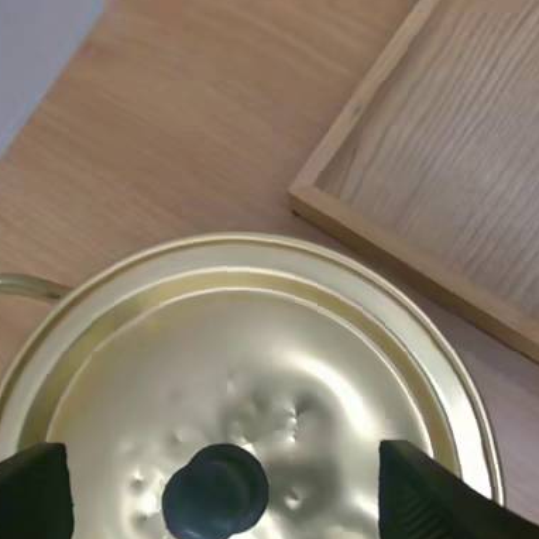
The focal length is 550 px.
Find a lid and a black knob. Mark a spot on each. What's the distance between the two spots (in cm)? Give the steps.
Lid: pixel (264, 346), depth ≈ 18.0 cm
Black knob: pixel (217, 497), depth ≈ 14.6 cm
Difference in the image plane ≈ 4.1 cm
Depth difference = 18.0 - 14.6 = 3.4 cm
Total distance = sqrt(difference in the image plane^2 + depth difference^2) = sqrt(4.1^2 + 3.4^2) = 5.3 cm
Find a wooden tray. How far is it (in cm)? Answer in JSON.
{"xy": [524, 153], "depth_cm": 23.9}
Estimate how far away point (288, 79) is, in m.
0.266
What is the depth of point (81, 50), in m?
0.283
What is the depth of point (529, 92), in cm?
24.2
